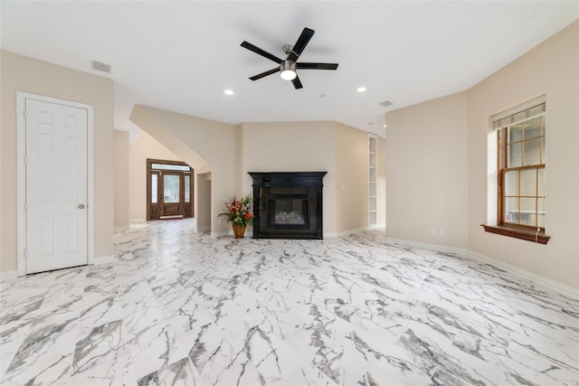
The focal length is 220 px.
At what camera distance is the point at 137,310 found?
6.91 ft

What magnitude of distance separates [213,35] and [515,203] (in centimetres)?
476

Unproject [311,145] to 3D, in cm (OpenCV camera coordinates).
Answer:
(56, -119, 566)

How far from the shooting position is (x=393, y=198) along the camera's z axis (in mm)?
4934

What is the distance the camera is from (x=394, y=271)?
10.4 feet

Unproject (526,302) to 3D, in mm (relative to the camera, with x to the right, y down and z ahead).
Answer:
(2400, 1110, 2271)

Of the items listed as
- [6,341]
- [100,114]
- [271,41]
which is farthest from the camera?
[100,114]

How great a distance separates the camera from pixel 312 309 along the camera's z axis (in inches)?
84.1

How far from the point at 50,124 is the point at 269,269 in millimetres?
3683

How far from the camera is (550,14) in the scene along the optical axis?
2312 millimetres

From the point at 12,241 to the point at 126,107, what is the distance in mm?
3040

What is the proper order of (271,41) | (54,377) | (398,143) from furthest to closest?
(398,143), (271,41), (54,377)

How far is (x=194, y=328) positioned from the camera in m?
1.84

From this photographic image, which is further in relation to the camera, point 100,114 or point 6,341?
point 100,114

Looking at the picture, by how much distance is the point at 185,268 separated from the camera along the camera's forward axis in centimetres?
325

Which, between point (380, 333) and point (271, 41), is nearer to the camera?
point (380, 333)

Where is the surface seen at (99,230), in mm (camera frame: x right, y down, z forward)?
(-2956, 576, 3477)

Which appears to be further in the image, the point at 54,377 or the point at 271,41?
the point at 271,41

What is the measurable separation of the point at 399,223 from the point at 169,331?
4.55 meters

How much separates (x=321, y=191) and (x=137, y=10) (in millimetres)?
4361

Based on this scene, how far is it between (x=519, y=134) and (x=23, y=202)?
696 centimetres

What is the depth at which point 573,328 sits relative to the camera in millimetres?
1847

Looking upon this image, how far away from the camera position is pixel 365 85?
379 centimetres
